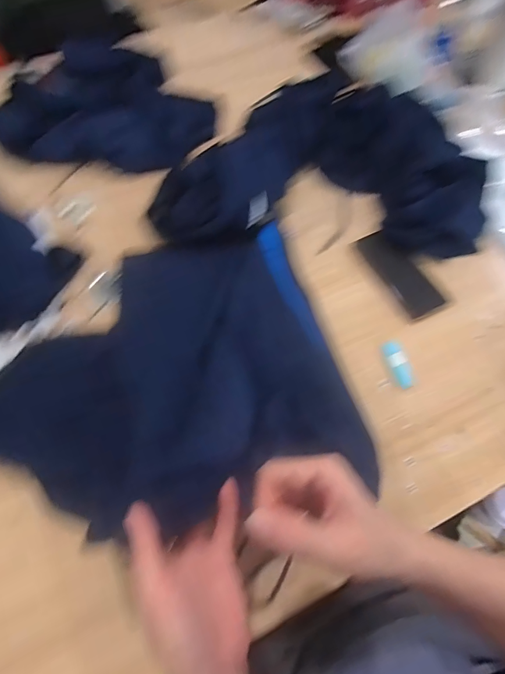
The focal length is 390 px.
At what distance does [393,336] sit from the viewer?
557 millimetres

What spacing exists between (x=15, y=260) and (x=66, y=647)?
0.494 meters

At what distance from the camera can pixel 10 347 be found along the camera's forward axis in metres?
0.545

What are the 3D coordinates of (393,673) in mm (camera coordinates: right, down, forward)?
(119, 283, 327)

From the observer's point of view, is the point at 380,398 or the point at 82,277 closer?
the point at 380,398

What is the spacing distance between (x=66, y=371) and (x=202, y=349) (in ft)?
0.622

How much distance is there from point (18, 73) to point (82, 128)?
0.192 m

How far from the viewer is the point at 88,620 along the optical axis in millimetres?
438

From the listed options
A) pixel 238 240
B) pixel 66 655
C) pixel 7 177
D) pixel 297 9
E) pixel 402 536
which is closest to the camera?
pixel 402 536

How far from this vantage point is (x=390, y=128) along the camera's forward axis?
2.135 feet

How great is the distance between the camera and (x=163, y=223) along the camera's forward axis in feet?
2.128

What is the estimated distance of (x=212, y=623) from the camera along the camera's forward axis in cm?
25.0

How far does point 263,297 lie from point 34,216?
0.426 m

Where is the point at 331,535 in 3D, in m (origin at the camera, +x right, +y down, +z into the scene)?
(0.047, 0.117, 0.230)

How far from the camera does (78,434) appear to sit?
48.3 cm

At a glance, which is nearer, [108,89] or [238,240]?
[238,240]

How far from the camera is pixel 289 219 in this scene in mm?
655

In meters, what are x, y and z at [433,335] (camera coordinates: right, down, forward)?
(0.258, -0.002, 0.555)

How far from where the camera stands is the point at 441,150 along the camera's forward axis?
0.651 metres

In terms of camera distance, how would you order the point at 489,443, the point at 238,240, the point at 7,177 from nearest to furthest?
the point at 489,443
the point at 238,240
the point at 7,177

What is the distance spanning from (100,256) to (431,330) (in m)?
0.526

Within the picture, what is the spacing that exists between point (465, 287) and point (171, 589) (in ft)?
1.837
